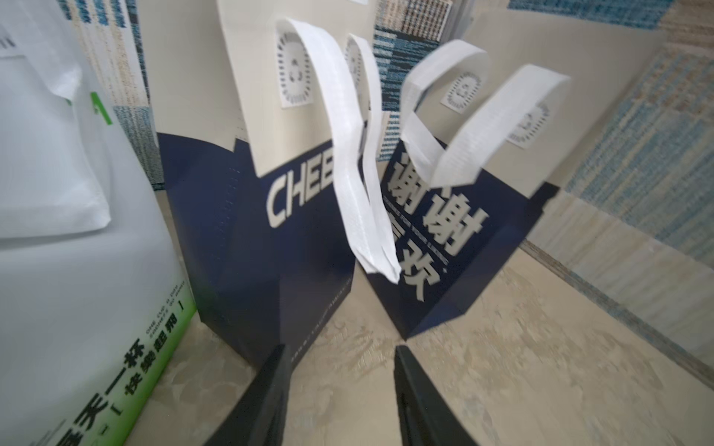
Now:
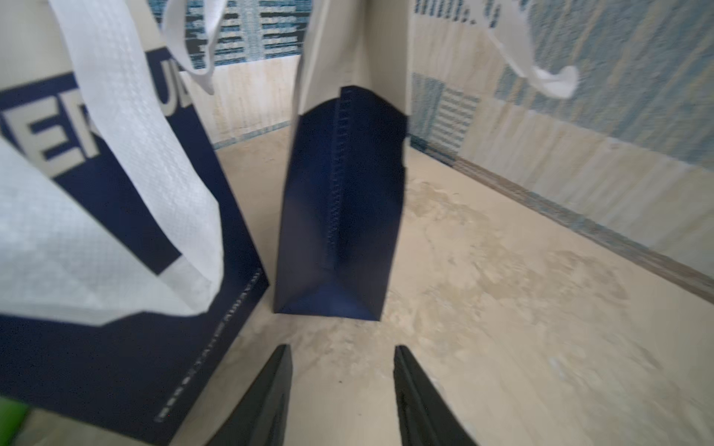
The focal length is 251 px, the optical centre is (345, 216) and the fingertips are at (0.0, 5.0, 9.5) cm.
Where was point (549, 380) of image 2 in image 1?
[585, 437]
